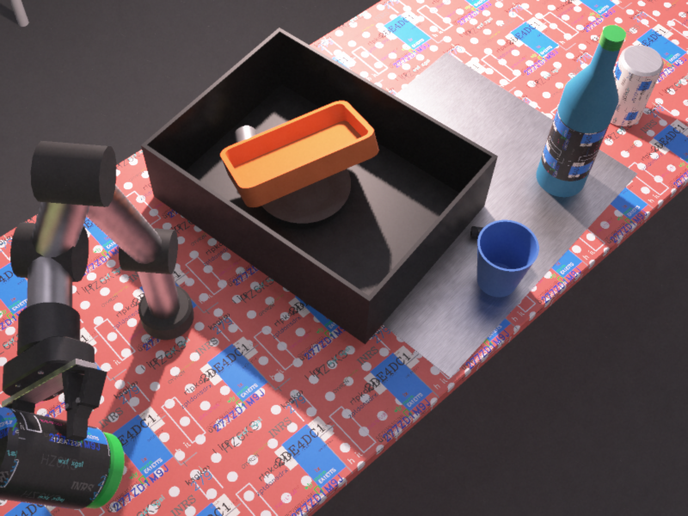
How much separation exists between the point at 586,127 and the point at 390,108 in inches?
11.26

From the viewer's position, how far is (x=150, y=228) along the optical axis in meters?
1.03

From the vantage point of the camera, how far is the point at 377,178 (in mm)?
1401

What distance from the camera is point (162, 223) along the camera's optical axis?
4.431 feet

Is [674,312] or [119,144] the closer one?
[674,312]

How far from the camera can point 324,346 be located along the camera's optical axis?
4.098 feet

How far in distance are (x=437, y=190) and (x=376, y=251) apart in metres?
0.15

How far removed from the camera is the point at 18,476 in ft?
2.43

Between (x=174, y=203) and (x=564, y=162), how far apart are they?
574 mm

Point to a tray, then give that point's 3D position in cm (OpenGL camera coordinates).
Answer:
(297, 150), at (-6.8, 15.8, -134.0)

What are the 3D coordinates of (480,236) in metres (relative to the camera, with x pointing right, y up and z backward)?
(0.185, 0.029, -1.242)

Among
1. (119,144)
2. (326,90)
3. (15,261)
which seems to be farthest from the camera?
(119,144)

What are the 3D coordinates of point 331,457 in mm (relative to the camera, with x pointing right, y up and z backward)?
(-16, -254, -1165)

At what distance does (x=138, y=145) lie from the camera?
2.28 metres

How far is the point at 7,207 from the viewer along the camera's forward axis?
2.17 meters

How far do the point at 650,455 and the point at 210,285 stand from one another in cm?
107.1

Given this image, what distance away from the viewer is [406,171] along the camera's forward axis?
4.626 feet

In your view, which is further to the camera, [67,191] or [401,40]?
[401,40]

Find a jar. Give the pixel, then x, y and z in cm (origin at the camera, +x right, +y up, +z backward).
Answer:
[56,463], at (-24.0, -17.1, -76.2)
